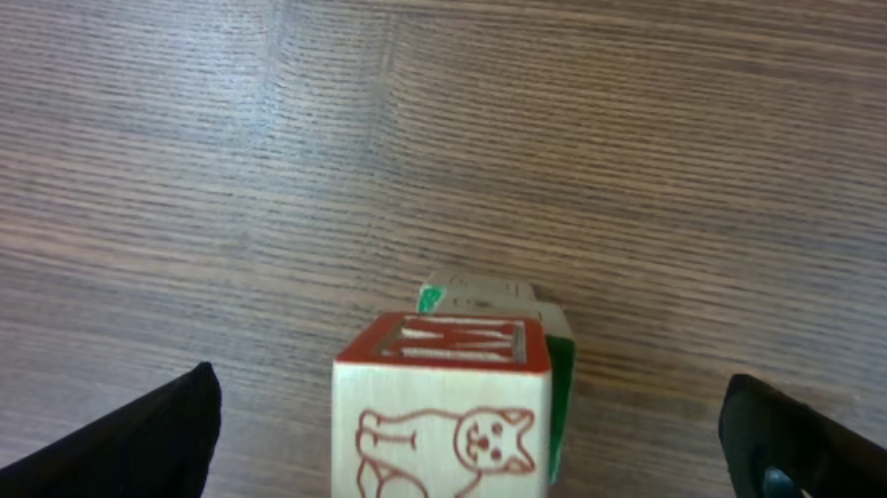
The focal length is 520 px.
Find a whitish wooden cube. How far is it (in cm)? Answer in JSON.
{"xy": [441, 377], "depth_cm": 7.5}
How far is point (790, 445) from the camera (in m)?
0.075
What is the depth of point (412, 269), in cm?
16.5
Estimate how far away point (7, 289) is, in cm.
17.7
